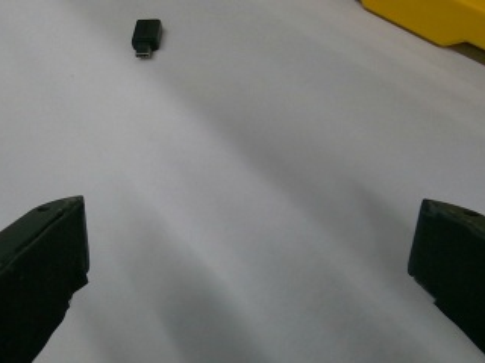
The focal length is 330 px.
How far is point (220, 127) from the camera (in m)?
0.157
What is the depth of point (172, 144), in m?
0.154
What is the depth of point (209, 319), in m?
0.117
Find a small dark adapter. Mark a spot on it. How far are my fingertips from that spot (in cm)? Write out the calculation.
Where the fingertips would meet: at (240, 200), depth ~ 11.2 cm
Small dark adapter: at (147, 35), depth ~ 18.1 cm
Ahead = object depth - fingertip depth = 18.1 - 11.2 = 6.9 cm
Right of the fingertips ~ -4.6 cm
Down from the fingertips ~ -8.7 cm
Total distance = sqrt(ahead**2 + right**2 + down**2) = sqrt(6.9**2 + (-4.6)**2 + (-8.7)**2) = 12.0 cm
